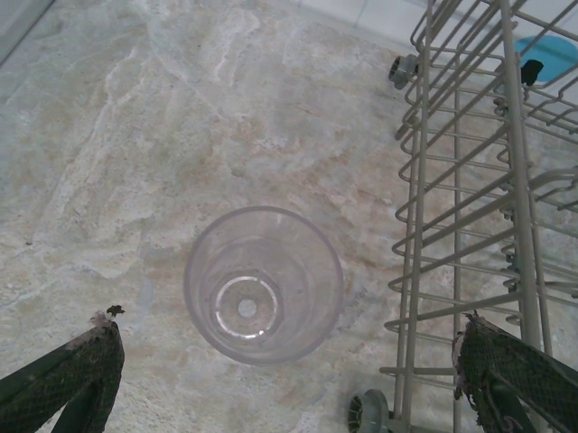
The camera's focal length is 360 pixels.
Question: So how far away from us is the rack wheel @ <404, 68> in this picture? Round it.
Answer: I'd say 36 cm.

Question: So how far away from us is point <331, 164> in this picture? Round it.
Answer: I'd say 33 cm.

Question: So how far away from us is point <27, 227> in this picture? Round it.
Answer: I'd say 25 cm.

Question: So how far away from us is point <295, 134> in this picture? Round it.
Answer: I'd say 34 cm.

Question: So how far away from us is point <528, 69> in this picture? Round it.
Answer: I'd say 46 cm.

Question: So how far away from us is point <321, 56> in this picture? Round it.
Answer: I'd say 39 cm.

